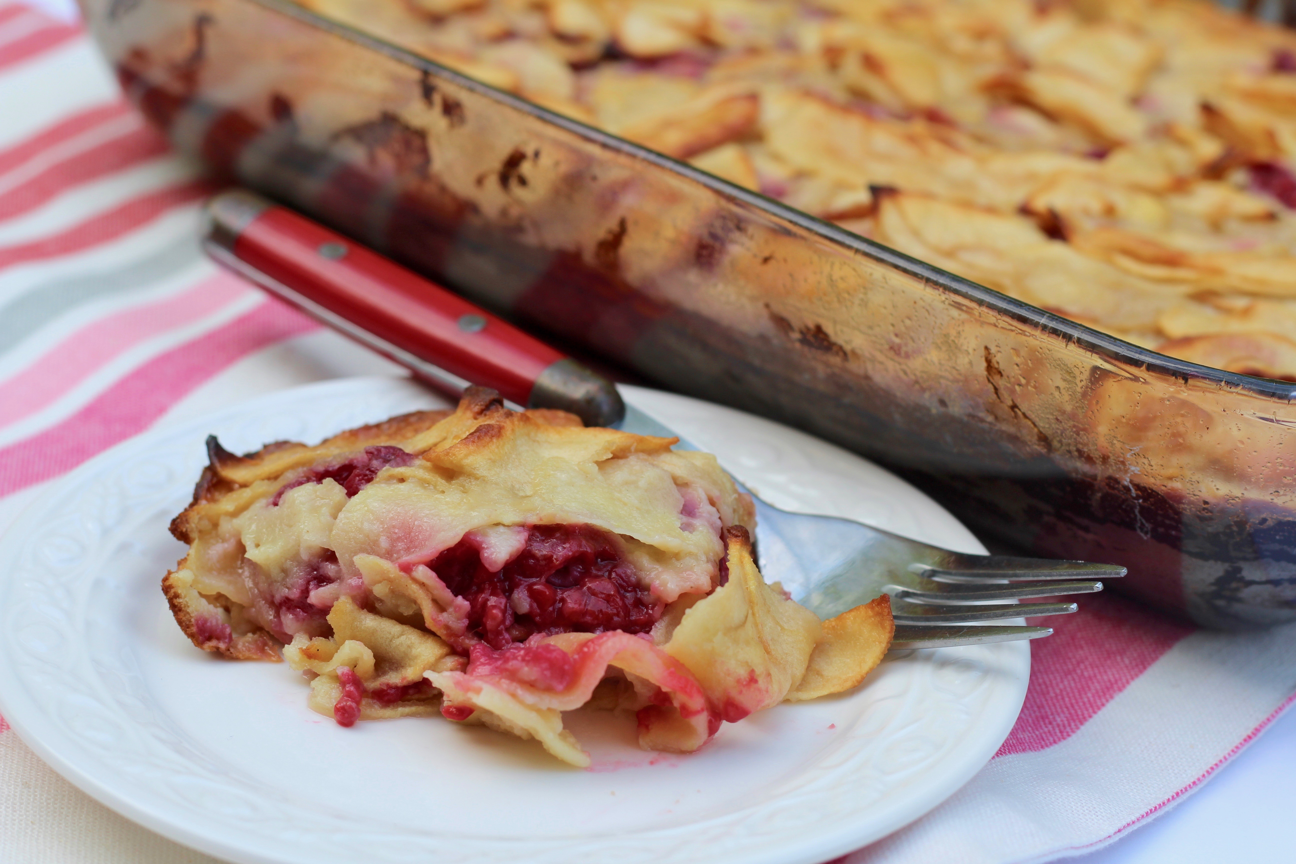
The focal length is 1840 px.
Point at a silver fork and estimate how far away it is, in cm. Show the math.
Pixel: (779, 536)
Endpoints: (211, 218), (1051, 630)
Apparent span = √((1051 − 211)² + (630 − 218)²) = 936 px
Real span ≈ 18.5 cm
Depth = focal length × real span ÷ apparent span = 1840 × 18.5 ÷ 936 = 36.4 cm
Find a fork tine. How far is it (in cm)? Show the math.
Pixel: (989, 590)
Endpoints: (888, 592), (1100, 587)
Apparent span = √((1100 − 888)² + (592 − 587)²) = 212 px
Real span ≈ 4.0 cm
Depth = focal length × real span ÷ apparent span = 1840 × 4.0 ÷ 212 = 34.7 cm
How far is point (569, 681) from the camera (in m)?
0.31
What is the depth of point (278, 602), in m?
0.33
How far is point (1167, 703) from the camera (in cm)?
36.0
